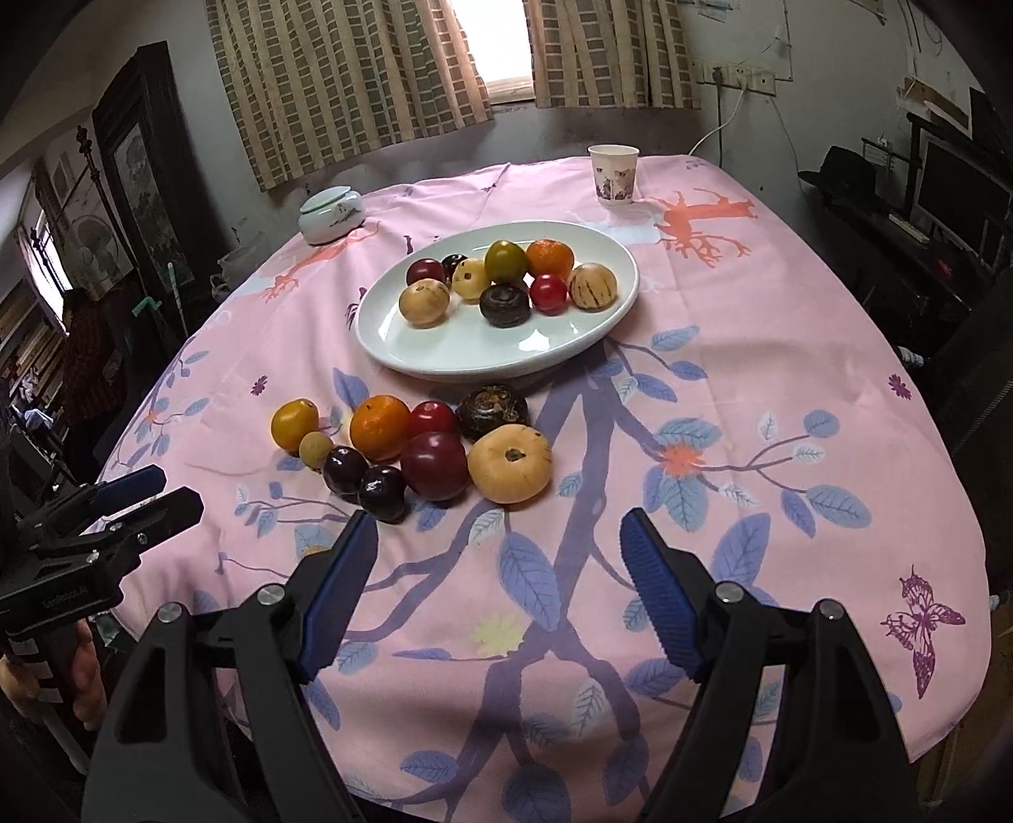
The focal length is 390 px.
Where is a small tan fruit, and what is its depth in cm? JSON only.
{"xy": [511, 461], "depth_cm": 20.5}
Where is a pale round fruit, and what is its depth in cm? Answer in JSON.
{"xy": [423, 304], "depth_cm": 32.4}
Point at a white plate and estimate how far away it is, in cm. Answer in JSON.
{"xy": [462, 347], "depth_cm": 31.3}
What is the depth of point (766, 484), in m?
0.18
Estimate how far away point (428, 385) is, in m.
0.30
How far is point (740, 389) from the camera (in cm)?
23.2
